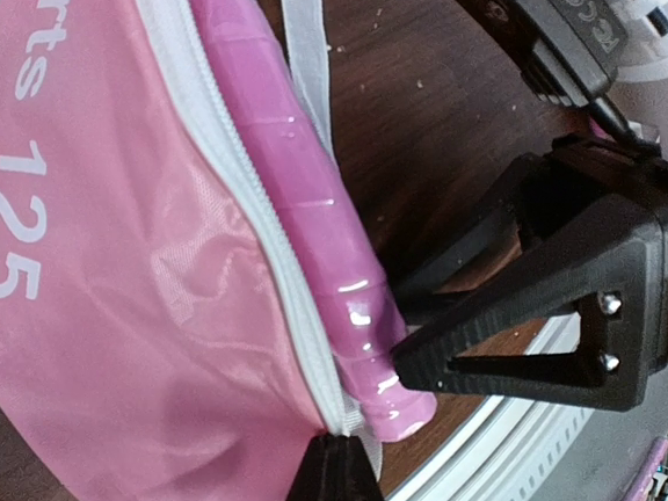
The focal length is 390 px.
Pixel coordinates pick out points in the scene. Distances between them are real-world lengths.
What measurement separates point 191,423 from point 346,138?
112mm

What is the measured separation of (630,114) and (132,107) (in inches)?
5.89

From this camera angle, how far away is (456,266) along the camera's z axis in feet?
0.446

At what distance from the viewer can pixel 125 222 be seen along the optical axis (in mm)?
98

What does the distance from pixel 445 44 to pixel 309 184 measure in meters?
0.109

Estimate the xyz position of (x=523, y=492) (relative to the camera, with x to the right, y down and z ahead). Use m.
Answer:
(0.137, 0.174, 0.222)

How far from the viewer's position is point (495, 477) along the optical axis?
203 millimetres

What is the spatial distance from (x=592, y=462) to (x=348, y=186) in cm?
35.2

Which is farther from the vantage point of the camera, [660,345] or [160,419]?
[160,419]

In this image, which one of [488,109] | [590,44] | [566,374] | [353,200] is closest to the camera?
[590,44]

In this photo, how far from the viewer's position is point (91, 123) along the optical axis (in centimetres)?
9.4

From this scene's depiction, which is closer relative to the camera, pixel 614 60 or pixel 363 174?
pixel 614 60

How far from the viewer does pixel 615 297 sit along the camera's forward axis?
8.0cm

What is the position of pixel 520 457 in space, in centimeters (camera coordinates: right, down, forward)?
(12.3, 13.6, 21.2)

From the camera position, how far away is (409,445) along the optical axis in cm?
17.0

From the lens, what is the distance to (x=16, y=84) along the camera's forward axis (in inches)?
3.29

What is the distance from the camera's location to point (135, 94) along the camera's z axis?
9.5 cm

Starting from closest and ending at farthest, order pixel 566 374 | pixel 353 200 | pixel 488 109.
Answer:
pixel 566 374, pixel 353 200, pixel 488 109

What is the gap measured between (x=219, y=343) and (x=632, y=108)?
0.143 m

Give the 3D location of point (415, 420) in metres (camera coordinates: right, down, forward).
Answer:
(0.029, 0.059, 0.126)

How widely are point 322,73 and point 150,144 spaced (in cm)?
6.9

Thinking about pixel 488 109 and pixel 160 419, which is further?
pixel 488 109

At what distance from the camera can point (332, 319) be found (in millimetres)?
115
